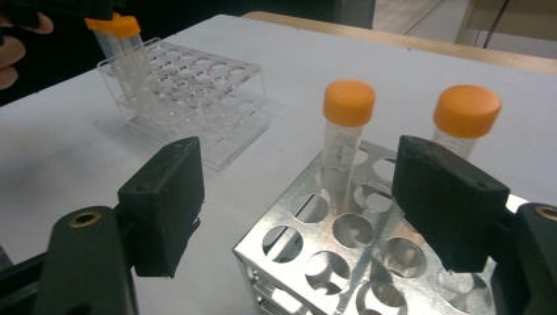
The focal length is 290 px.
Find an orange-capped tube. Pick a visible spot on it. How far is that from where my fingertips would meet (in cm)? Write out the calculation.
Where the fingertips would meet: pixel (300, 174), depth ~ 11.2 cm
Orange-capped tube: pixel (348, 101), depth ~ 11.3 cm
Forward = object depth - fingertip depth = 11.3 - 11.2 = 0.1 cm
Right of the fingertips ~ 1.9 cm
Down from the fingertips ~ -2.9 cm
Total distance = sqrt(forward**2 + right**2 + down**2) = sqrt(0.1**2 + 1.9**2 + (-2.9)**2) = 3.5 cm
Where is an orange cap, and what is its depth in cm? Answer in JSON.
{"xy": [469, 104], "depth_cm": 10.5}
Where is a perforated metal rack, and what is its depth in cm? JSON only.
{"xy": [348, 264], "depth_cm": 12.0}
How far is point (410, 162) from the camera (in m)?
0.092
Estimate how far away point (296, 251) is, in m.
0.133
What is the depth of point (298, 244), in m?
0.134
